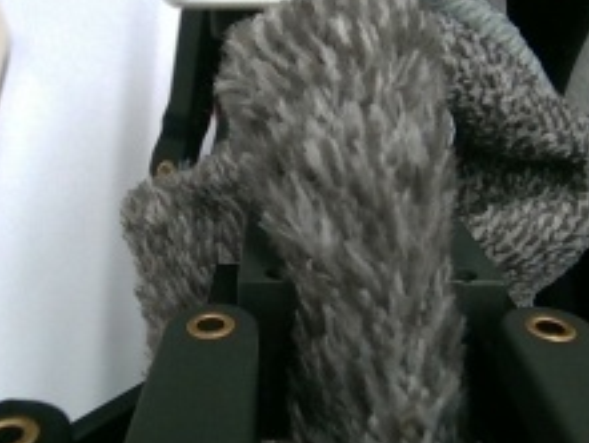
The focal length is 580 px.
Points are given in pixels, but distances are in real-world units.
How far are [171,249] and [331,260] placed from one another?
0.173ft

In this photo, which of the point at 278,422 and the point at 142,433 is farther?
the point at 278,422

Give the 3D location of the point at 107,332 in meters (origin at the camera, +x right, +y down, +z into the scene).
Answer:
(-0.084, 0.050, 0.263)

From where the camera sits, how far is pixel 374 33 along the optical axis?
3.18 inches

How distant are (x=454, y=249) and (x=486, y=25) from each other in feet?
0.14

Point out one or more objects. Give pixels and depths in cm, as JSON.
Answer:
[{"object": "grey fuzzy sock", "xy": [355, 180], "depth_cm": 7.7}]

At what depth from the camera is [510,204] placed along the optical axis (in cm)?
11.9

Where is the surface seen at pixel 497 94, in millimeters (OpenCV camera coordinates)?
(35, -22, 100)

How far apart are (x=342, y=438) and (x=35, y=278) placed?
238 mm

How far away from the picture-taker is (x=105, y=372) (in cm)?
25.5

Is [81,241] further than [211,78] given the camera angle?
Yes

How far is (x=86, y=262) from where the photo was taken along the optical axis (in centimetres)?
27.9

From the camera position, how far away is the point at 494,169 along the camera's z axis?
4.71 inches

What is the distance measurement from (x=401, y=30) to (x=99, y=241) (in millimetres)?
235

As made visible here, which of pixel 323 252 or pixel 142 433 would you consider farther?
pixel 323 252

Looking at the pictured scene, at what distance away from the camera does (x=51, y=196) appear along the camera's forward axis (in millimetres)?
296

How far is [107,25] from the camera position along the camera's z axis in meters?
0.35

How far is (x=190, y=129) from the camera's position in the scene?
171mm
